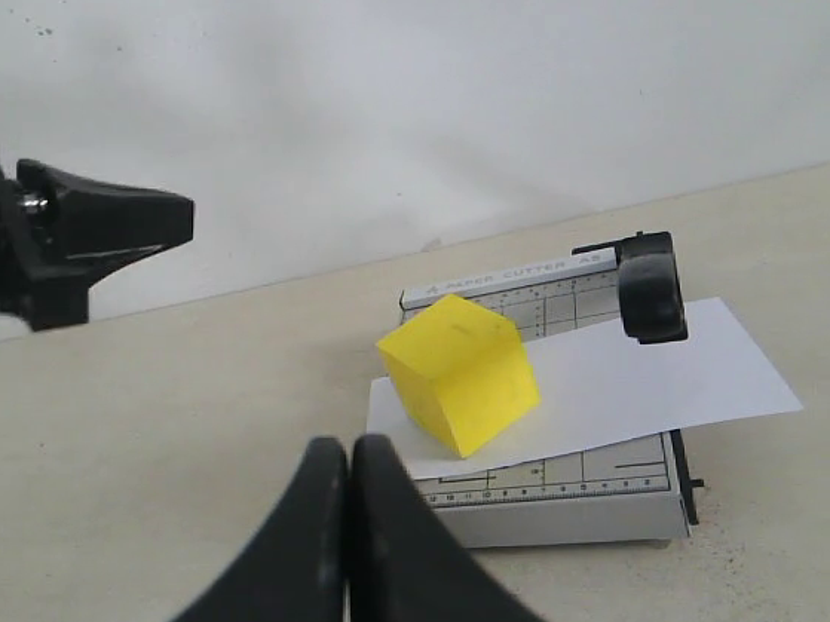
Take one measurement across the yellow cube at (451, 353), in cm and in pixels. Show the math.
Actual span ≈ 8.3 cm
Edges: (424, 311), (502, 431)
Apparent span = √((502 - 424)² + (431 - 311)²) = 143 px
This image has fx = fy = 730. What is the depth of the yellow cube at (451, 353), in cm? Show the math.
Distance = focal length × actual span / apparent span = 730 × 8.3 / 143 = 42.4 cm
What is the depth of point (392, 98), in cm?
65.0
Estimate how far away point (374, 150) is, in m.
0.685
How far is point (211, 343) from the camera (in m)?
0.749
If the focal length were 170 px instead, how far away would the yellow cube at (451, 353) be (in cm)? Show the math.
Distance = focal length × actual span / apparent span = 170 × 8.3 / 143 = 9.9 cm
